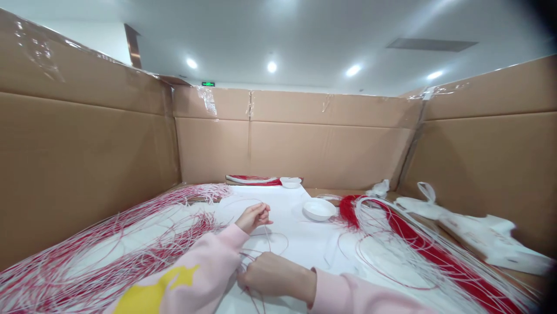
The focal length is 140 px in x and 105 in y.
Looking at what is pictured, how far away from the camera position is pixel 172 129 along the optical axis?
2.078ft

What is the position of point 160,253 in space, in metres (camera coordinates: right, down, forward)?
(-0.257, 0.295, 0.311)

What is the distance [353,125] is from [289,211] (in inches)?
23.25

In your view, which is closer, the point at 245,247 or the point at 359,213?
the point at 245,247

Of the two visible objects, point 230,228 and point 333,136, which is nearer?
point 230,228

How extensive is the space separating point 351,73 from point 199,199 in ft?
16.440

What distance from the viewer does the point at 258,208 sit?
35.1 centimetres

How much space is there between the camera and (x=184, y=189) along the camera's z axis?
2.037 feet

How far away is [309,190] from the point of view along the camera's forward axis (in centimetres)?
74.2

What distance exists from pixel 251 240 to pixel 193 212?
26.1 cm

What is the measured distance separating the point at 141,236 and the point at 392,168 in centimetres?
107.6

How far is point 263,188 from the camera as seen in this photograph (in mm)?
720

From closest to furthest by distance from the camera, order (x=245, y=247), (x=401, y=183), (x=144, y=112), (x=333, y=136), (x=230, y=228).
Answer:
(x=230, y=228)
(x=245, y=247)
(x=144, y=112)
(x=333, y=136)
(x=401, y=183)

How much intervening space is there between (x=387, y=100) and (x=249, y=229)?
86.7 cm

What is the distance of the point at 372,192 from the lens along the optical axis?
689mm

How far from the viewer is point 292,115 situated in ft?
2.086

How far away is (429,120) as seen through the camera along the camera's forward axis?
618mm

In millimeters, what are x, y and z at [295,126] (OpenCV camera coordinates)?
(108, -187, 655)

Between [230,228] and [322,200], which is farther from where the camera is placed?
[322,200]

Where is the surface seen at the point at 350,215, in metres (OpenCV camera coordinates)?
(0.290, 0.291, 0.507)

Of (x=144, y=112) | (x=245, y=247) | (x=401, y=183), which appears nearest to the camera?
(x=245, y=247)

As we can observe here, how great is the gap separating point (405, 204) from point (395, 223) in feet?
0.675

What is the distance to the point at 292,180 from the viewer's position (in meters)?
0.748
